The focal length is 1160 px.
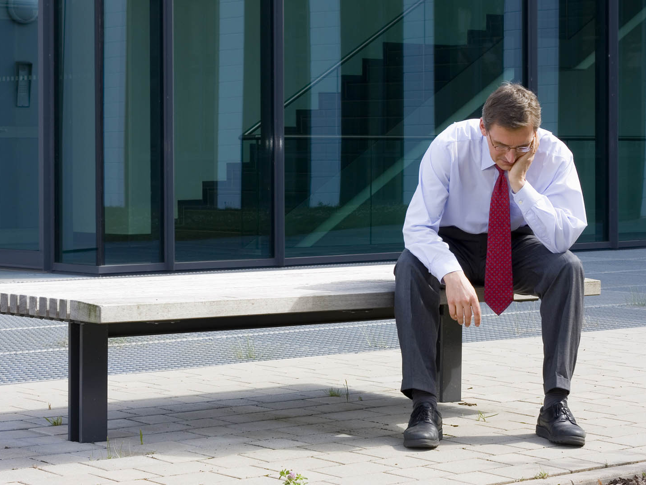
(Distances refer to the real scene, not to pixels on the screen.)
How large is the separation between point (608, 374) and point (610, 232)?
8.94m

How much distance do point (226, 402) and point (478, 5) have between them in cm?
897

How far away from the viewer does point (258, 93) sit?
1078cm

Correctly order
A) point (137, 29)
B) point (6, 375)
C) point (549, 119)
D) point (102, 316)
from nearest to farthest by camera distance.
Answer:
point (102, 316), point (6, 375), point (137, 29), point (549, 119)

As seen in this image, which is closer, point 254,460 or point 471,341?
point 254,460

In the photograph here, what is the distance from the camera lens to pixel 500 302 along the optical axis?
3.83 meters

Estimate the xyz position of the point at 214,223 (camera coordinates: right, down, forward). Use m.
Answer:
(-0.98, -0.17, 10.47)

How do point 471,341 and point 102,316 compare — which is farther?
point 471,341

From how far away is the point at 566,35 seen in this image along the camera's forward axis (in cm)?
1353

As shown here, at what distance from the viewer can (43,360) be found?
18.3 ft

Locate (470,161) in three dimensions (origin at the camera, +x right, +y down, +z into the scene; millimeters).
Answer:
(500, -274, 3916)

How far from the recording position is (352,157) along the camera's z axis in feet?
37.5

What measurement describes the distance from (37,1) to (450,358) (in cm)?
704

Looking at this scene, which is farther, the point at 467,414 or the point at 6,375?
the point at 6,375

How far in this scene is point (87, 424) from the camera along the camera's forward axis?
3.67 metres

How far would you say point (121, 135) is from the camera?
9.85 meters

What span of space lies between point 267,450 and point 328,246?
7827mm

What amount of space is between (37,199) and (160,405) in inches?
245

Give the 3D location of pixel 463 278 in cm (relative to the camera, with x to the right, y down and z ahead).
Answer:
(44, 11, 363)

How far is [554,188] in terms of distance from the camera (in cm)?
388

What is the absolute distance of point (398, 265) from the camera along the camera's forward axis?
378 cm

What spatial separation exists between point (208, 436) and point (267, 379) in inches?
50.6

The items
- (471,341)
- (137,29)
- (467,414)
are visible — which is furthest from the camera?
(137,29)
